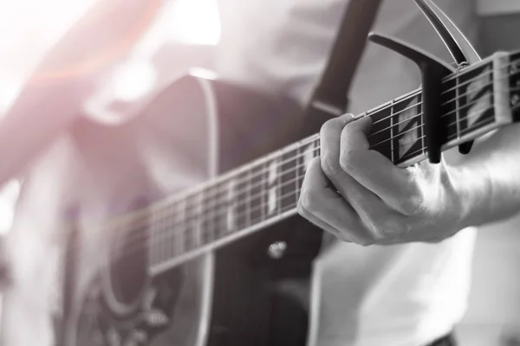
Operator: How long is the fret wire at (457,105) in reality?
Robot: ~4.2 cm.
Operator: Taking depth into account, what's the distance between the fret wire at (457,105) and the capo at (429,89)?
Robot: ~2.3 cm.
